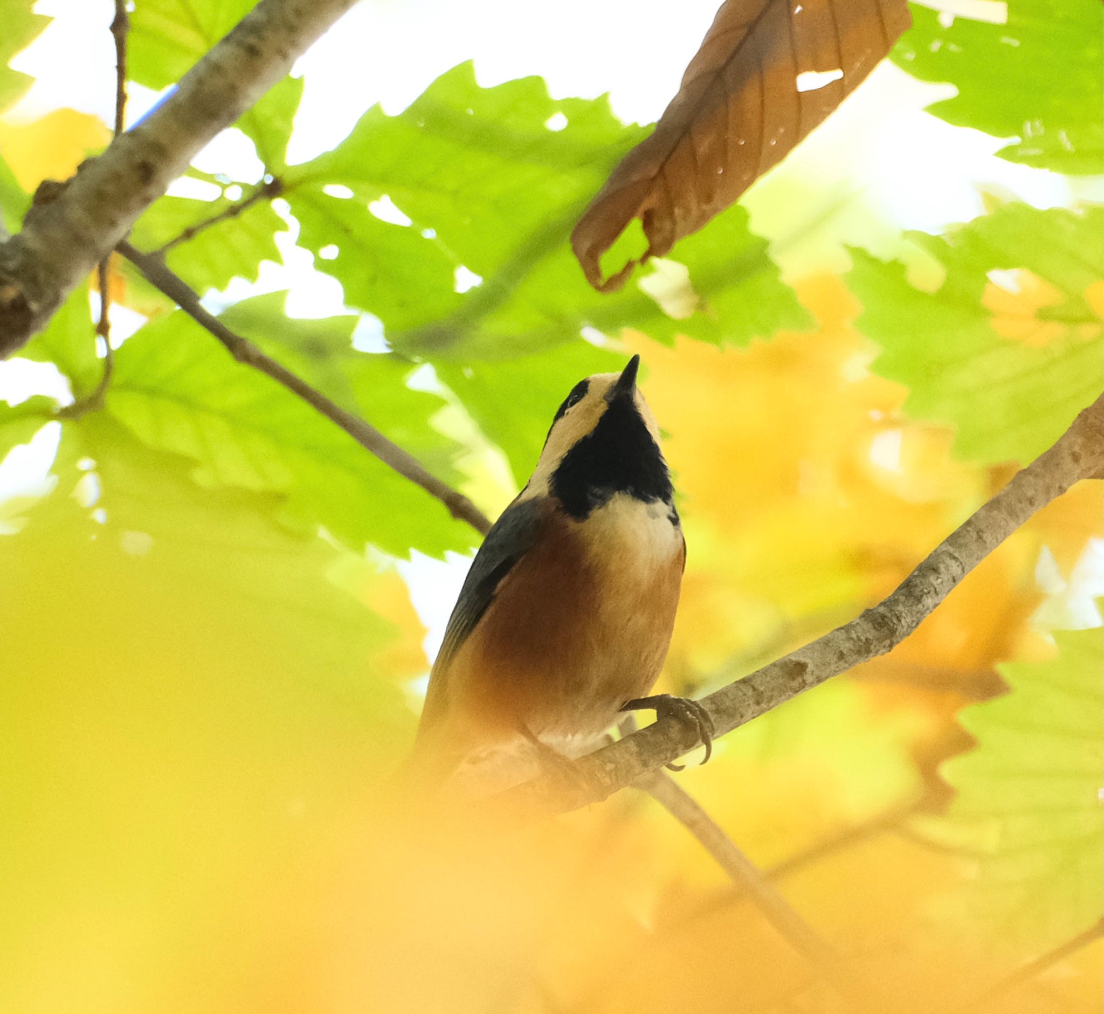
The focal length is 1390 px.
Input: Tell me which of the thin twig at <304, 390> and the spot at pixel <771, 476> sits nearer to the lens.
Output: The thin twig at <304, 390>.
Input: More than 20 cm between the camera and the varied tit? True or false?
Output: True.
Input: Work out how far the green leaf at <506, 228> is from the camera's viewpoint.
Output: 31.1 cm.
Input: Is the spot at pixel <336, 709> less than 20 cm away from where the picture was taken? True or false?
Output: False.
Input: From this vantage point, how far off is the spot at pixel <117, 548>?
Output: 31.3 cm.
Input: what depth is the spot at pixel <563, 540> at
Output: 30.1 cm.
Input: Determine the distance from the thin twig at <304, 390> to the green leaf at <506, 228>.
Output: 5.9 cm.
